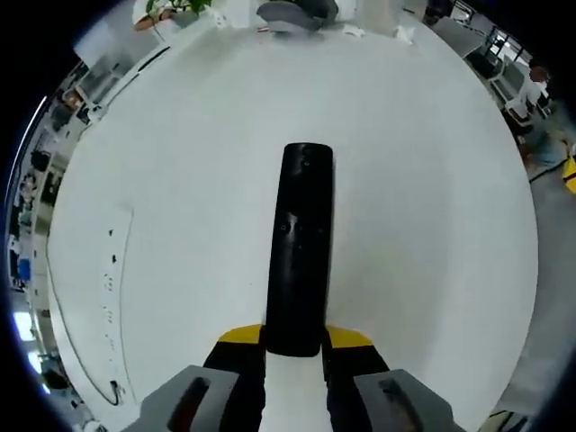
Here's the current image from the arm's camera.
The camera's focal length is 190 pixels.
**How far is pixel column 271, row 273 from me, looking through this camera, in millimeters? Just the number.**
114

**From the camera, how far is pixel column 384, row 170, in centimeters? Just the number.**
14.3

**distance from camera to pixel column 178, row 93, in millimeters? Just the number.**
183

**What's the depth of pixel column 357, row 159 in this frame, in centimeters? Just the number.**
14.6

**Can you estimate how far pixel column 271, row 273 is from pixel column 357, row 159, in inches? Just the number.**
4.4

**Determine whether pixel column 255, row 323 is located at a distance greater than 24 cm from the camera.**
no

